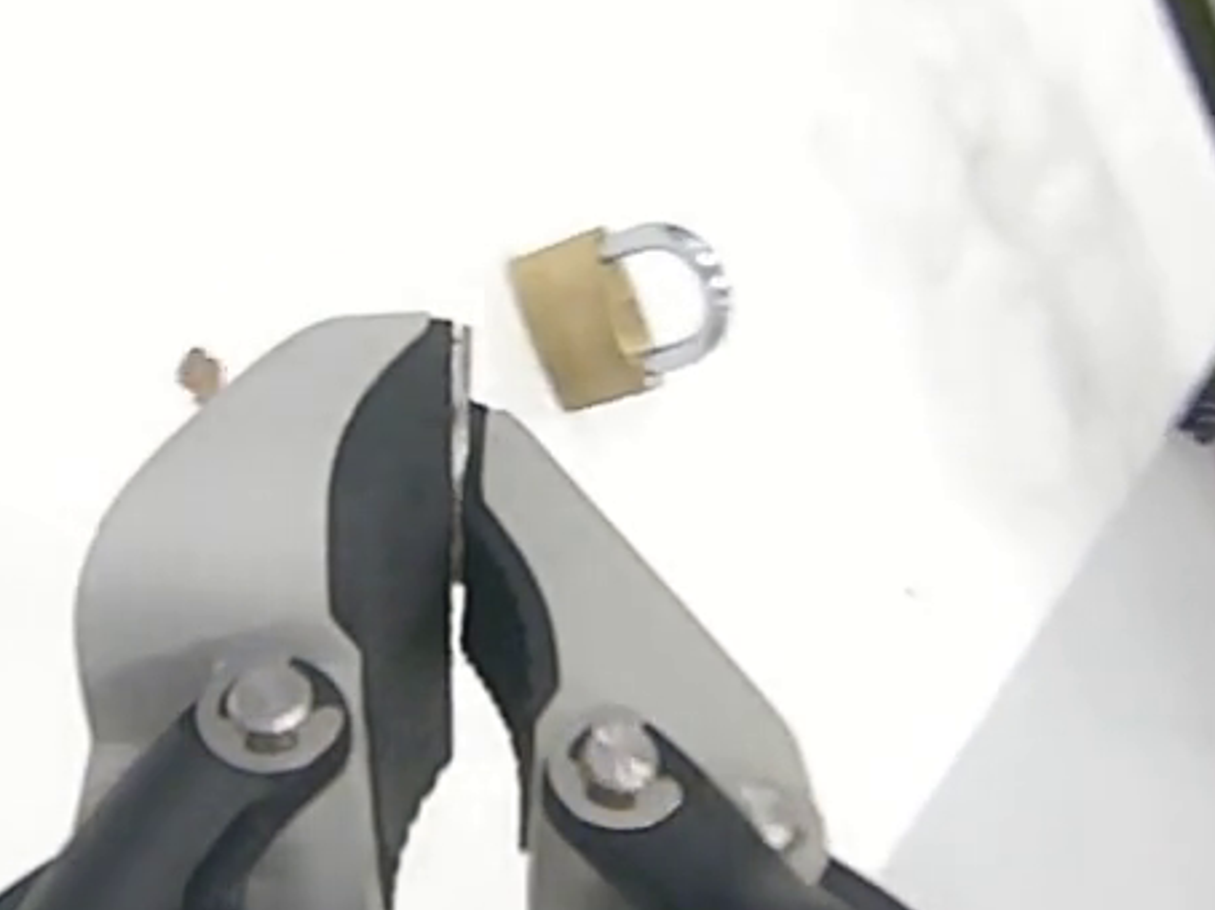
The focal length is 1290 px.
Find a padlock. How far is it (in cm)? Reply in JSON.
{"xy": [608, 314], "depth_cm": 32.5}
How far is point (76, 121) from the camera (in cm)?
27.7
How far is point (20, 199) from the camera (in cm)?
26.5
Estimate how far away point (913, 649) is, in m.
0.43
